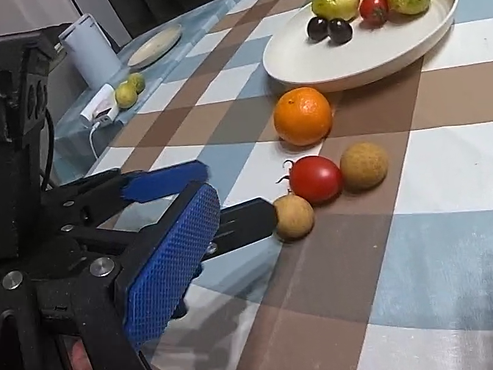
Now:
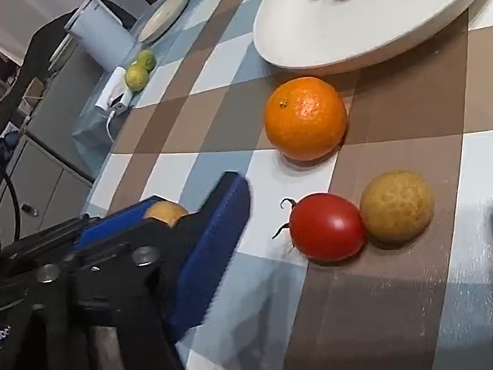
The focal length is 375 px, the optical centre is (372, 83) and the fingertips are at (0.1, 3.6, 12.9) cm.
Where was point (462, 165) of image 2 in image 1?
[408, 149]
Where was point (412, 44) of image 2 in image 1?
[381, 76]
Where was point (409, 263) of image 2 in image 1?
[369, 204]
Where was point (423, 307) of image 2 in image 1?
[377, 229]
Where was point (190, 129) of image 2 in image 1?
[195, 129]
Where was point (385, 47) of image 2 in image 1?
[363, 74]
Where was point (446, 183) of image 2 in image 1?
[396, 159]
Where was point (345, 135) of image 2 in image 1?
[329, 131]
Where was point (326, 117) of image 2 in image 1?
[320, 113]
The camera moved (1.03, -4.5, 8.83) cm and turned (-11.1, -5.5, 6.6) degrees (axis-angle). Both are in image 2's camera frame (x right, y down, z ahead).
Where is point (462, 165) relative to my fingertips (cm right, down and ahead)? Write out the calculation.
Same point in image 1: (408, 149)
Lens distortion: small
Without the rotation = (408, 149) rotated by (11.1, 5.5, -6.6) degrees = (447, 70)
Disparity in y = 70 - 165 = -95 px
Pixels from centre = 70 - 83 = -13 px
Depth = (focal length * move down - pixels from centre * move ahead) / disparity = (375 * (-4.5) - (-13) * 8.83) / (-95) = (-1687.5 - (-114.79)) / (-95) = -1572.71 / (-95) = 16.6 cm
Right of the camera ≈ 4.1 cm
Down from the camera ≈ 3.8 cm
Offset = (right, down, depth) - fingertips = (4.1, 3.8, 16.6) - (0.1, 3.6, 12.9) = (4.0, 0.2, 3.7) cm
If I closed now, would that point be between the fingertips? no
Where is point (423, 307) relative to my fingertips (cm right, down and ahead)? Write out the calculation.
Same point in image 1: (377, 229)
Lens distortion: too large to triangulate
Depth ≈ 12.5 cm
Right of the camera ≈ 2.0 cm
Down from the camera ≈ 8.6 cm
Offset = (right, down, depth) - fingertips = (2.0, 8.6, 12.5) - (0.1, 3.6, 12.9) = (1.9, 5.0, -0.4) cm
If I closed now, would that point be between the fingertips? no
